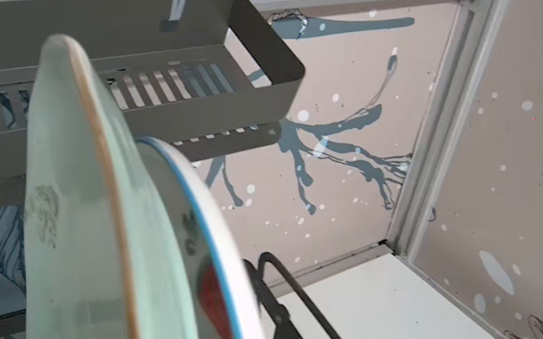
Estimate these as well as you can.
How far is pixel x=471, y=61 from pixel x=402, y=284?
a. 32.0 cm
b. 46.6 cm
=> a
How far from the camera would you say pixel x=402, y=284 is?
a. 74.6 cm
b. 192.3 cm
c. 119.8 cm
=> a
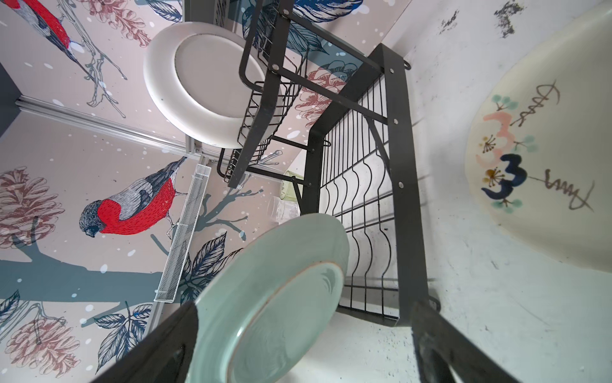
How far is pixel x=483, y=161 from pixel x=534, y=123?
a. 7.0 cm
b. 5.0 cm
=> b
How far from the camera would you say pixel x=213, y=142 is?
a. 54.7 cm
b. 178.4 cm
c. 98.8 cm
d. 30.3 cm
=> d
